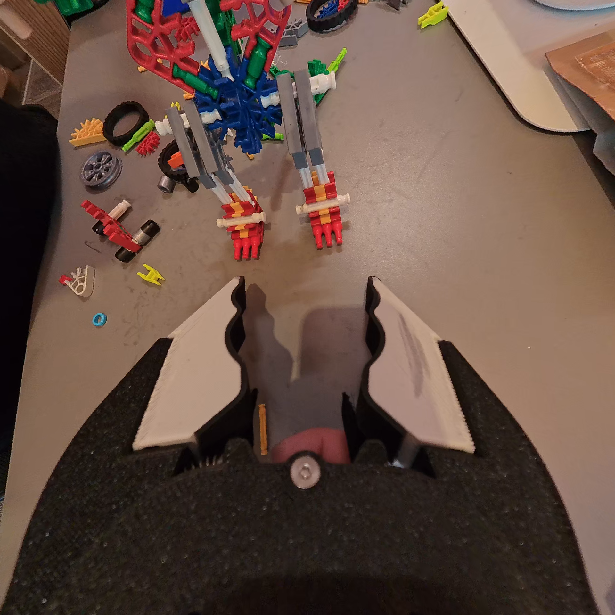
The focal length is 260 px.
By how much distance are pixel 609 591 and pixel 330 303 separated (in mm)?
163

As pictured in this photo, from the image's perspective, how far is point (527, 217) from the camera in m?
0.143

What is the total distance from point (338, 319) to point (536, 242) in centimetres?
11.4

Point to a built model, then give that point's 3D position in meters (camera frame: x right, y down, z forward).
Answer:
[239,110], at (-0.028, -0.082, 0.107)

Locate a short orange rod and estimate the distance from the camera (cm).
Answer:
(263,429), 14.2 cm

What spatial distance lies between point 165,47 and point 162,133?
1.48 inches

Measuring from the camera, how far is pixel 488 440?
0.061 meters

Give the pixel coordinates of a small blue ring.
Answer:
(99,319)

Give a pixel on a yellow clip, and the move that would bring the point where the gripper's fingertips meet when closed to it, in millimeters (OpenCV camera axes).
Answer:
[151,274], offset (-112, -8, 32)

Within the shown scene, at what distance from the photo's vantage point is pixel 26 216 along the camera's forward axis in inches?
8.35

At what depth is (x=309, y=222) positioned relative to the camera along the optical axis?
174 mm

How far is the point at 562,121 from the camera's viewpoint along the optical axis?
14.8cm

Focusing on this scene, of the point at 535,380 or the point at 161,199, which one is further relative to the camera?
the point at 161,199

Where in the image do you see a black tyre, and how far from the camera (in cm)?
(126, 123), 24.4 cm

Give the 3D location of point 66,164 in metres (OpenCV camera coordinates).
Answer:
(-0.231, -0.137, 0.248)

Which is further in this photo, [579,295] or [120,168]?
[120,168]

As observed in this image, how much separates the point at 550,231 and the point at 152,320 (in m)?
0.248

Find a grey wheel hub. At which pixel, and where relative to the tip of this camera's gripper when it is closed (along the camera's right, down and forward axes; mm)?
[101,169], offset (-181, -106, 74)

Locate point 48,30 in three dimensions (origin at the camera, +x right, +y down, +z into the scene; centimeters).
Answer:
(-53.1, -56.7, 52.9)

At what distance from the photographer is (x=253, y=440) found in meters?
0.145

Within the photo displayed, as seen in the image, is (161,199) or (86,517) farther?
(161,199)

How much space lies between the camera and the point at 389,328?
0.319ft

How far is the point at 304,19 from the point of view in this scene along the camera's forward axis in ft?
0.738
